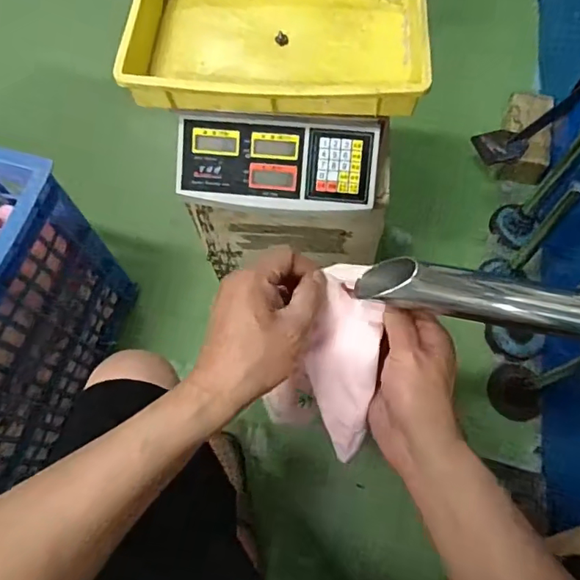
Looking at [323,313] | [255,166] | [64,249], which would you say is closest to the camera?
[323,313]

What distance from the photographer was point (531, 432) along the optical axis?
0.937 meters

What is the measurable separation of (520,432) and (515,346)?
0.155 m

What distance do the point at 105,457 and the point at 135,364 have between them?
0.251m

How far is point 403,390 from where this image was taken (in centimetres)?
37.4

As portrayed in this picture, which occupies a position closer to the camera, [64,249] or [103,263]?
[64,249]

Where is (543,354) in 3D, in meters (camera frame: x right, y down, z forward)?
(0.492, 0.121, 0.981)

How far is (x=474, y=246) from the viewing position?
3.568ft

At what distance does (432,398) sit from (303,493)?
2.045ft

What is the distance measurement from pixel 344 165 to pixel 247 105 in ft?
0.470

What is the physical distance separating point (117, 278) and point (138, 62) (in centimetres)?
48.5

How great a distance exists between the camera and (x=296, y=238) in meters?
0.796

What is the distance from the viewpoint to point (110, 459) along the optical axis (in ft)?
1.127

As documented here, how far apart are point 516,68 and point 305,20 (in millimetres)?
1406

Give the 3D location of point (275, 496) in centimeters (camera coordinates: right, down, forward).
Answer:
(-2.3, 36.2, 92.9)

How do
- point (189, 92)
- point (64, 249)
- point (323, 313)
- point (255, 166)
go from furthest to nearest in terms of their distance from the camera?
1. point (64, 249)
2. point (255, 166)
3. point (189, 92)
4. point (323, 313)

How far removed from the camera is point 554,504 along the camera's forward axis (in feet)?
2.877

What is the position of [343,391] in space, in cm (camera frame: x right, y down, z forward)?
(4.4, 8.2, 42.3)

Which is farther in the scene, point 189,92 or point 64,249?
point 64,249

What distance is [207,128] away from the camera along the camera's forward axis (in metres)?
0.659

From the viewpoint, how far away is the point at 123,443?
348 mm

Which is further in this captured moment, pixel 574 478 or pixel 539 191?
pixel 539 191

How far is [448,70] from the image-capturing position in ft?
6.071
